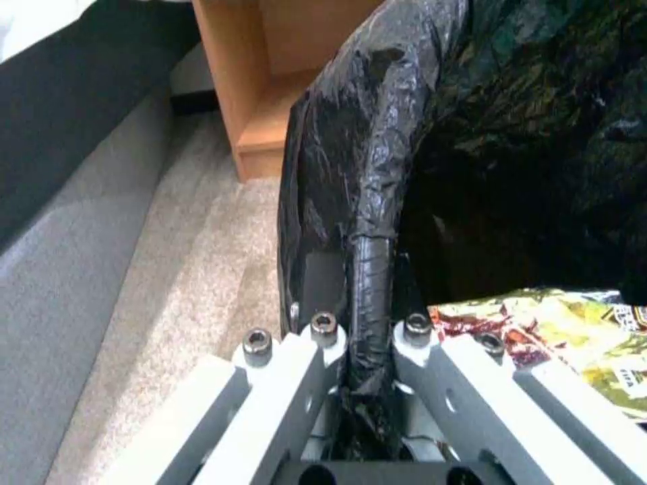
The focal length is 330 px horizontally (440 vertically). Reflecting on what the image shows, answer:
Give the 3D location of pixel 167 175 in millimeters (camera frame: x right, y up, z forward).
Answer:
(-366, 118, 755)

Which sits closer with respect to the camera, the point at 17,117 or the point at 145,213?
the point at 17,117

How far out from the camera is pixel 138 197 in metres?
0.64

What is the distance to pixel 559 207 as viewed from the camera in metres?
0.23

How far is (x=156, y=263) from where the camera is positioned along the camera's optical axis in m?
0.57

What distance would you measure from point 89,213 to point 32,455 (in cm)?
24.3

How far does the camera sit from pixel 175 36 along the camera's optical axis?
64.1 cm

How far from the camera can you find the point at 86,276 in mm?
461

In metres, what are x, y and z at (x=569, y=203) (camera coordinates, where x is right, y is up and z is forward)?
(0.168, 0.020, 0.223)

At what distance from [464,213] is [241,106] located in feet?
1.76

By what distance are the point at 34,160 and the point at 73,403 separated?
9.07 inches

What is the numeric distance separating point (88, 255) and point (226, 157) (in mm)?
359

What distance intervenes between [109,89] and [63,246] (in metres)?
0.18

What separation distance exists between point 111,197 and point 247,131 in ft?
0.88

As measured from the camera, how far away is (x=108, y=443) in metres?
0.39

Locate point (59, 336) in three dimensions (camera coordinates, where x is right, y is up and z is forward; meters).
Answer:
(-0.332, -0.087, 0.403)

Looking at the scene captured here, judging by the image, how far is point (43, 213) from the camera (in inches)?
15.47

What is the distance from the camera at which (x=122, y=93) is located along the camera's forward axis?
51.4 cm

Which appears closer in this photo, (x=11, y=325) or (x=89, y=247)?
(x=11, y=325)

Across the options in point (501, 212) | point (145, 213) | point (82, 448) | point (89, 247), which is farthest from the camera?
point (145, 213)

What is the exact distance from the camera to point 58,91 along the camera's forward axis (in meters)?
0.39

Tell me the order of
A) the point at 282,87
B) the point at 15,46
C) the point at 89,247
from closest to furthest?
the point at 15,46
the point at 89,247
the point at 282,87

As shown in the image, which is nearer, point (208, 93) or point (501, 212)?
point (501, 212)
